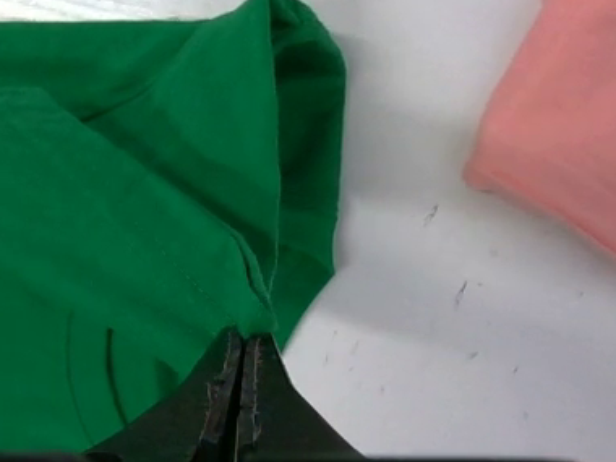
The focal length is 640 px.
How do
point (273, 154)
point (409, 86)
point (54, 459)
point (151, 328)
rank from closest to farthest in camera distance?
1. point (54, 459)
2. point (273, 154)
3. point (151, 328)
4. point (409, 86)

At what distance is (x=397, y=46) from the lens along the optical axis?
10.46 inches

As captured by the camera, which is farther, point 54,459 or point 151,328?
point 151,328

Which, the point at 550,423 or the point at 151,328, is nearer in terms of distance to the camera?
the point at 151,328

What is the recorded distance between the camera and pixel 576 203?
261mm

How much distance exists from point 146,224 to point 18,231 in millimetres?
56

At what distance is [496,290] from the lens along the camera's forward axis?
28.0cm

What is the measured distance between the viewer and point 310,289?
275mm

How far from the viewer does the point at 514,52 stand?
266 mm

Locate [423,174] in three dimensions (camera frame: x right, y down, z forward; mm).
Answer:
(48, -24, 273)

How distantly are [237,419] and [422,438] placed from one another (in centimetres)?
21.6

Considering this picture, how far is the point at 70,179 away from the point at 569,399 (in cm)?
23.1

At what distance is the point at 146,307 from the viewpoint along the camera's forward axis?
24.3cm

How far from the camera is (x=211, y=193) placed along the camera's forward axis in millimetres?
232

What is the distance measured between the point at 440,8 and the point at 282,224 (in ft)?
0.351

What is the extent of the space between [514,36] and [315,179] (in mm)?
98

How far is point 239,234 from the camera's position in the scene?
0.224 meters

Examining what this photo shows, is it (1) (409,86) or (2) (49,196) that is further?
(1) (409,86)

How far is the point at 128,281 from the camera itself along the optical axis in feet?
0.787

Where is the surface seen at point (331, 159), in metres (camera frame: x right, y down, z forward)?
(0.009, -0.029, 0.267)

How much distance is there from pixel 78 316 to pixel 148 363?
37mm

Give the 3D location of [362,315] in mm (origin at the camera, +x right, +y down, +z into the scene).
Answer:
(24, 37, 282)

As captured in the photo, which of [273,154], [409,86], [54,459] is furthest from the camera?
[409,86]
